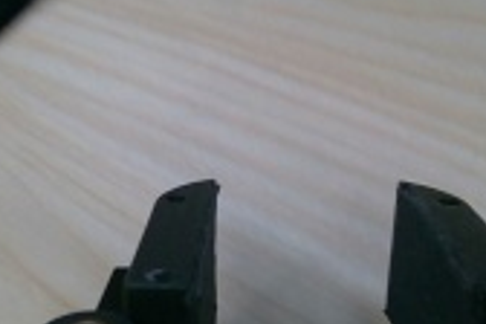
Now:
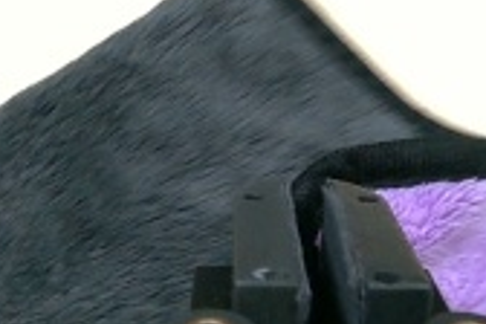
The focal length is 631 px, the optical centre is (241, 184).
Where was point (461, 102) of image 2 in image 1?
out of view
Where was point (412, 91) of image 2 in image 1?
out of view
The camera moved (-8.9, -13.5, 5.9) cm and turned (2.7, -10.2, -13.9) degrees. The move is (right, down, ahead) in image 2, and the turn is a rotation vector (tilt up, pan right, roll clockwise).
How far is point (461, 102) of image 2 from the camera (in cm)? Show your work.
Same point in image 1: out of view, so can't triangulate
Estimated depth ≈ 19.0 cm
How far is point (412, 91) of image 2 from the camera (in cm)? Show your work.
Same point in image 1: out of view, so can't triangulate
Estimated depth ≈ 19.4 cm
